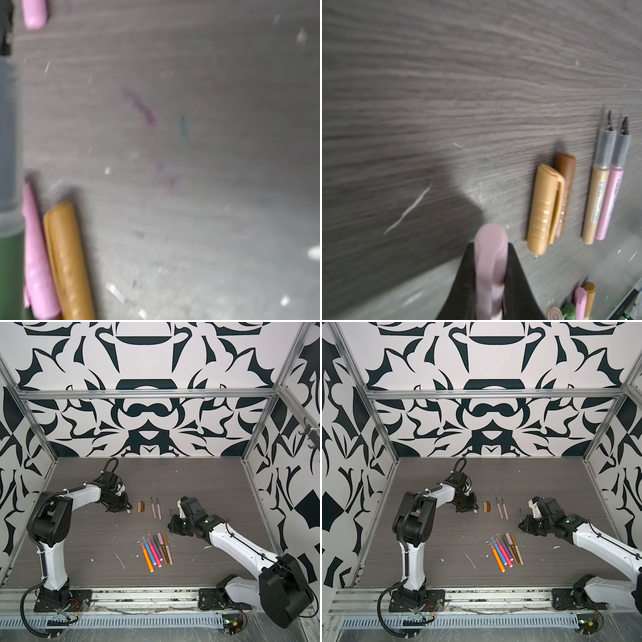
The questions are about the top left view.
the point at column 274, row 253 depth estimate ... 17.5 centimetres
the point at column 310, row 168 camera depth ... 16.8 centimetres
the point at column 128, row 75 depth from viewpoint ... 17.3 centimetres
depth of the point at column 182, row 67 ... 16.9 centimetres
